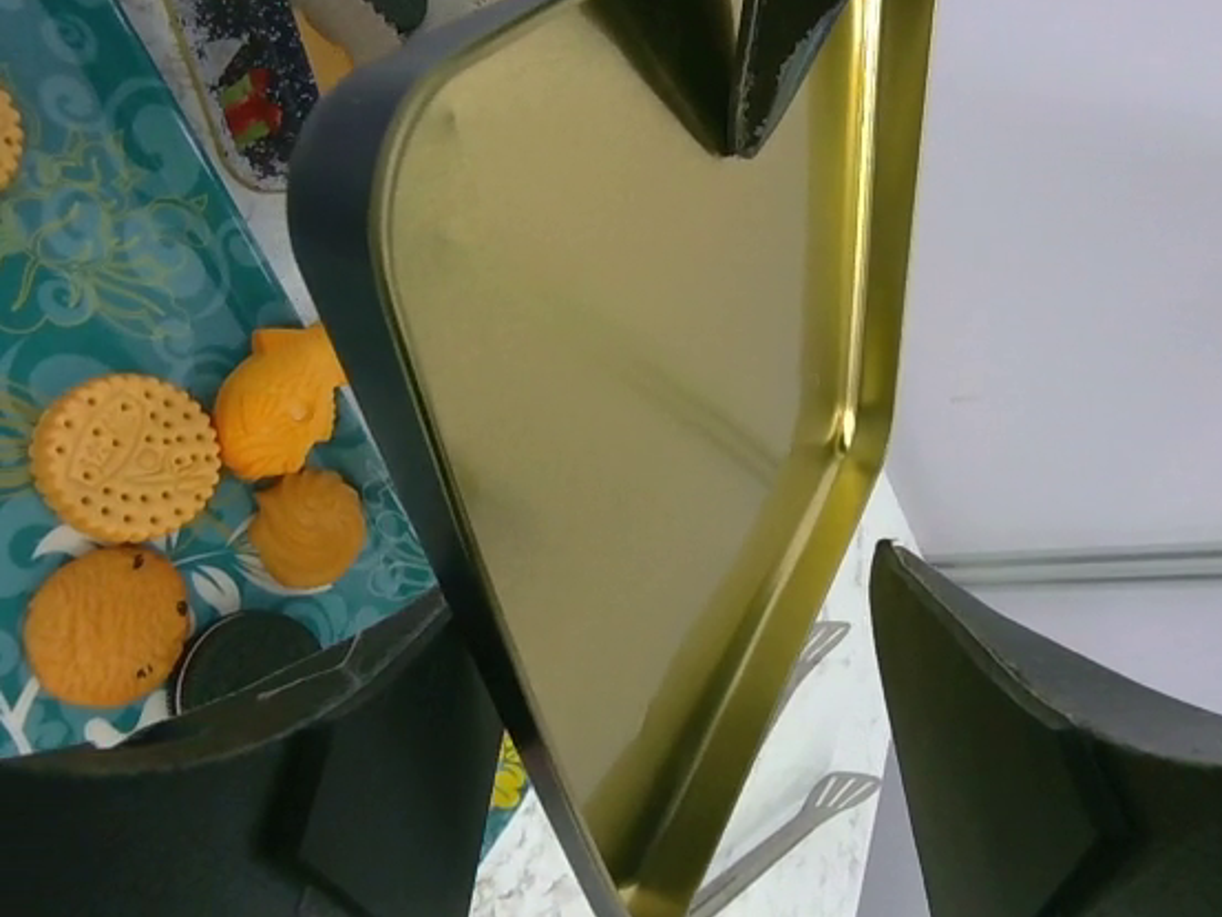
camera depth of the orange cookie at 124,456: 24 centimetres.
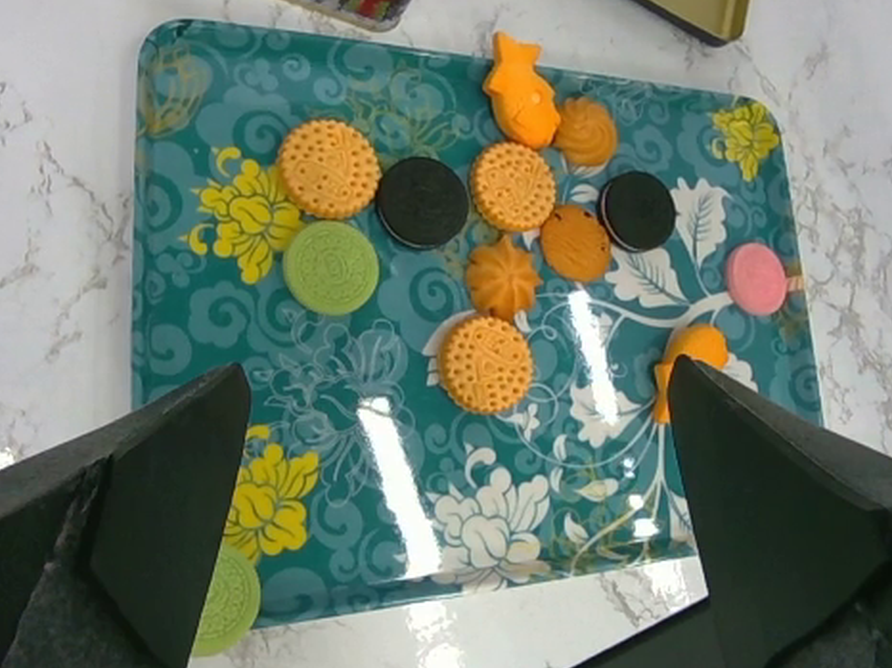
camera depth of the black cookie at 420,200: 37 centimetres.
